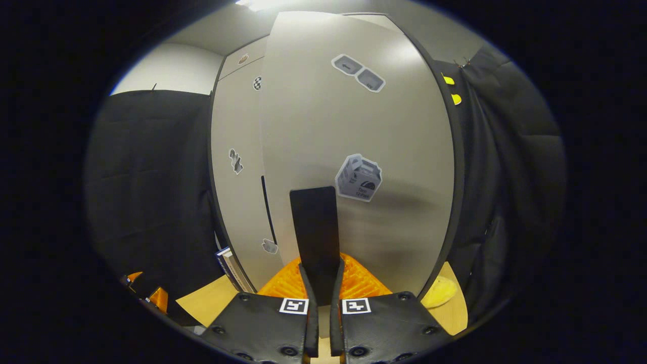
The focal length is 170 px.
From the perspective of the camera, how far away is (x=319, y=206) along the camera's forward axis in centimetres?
11.9

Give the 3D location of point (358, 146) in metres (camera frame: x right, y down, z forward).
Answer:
(0.029, -0.039, 0.137)

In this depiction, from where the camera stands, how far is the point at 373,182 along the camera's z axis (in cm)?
13.9

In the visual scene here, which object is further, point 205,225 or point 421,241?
point 205,225

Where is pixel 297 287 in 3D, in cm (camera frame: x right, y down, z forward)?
(-1.7, 7.4, 8.5)

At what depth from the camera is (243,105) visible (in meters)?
0.17

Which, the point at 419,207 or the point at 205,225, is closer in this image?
the point at 419,207

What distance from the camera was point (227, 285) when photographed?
31.9 cm

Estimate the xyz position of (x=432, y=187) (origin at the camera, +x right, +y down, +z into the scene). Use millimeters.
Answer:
(98, 1, 124)

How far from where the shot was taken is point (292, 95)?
14.2 cm

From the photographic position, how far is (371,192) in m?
0.14

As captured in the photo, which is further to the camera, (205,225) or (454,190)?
(205,225)

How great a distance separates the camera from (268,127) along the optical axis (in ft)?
0.51

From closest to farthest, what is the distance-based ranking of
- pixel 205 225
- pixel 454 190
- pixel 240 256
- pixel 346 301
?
pixel 346 301, pixel 454 190, pixel 240 256, pixel 205 225

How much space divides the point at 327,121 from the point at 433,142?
100mm

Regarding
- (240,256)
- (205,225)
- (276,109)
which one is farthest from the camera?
(205,225)

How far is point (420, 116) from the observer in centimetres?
11.6

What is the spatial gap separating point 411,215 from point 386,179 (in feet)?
0.15

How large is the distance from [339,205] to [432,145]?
0.11 m

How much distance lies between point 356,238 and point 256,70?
26.5 cm

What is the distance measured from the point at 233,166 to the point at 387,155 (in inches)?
7.45

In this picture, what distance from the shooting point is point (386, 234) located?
14.3 cm

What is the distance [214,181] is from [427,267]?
0.33m
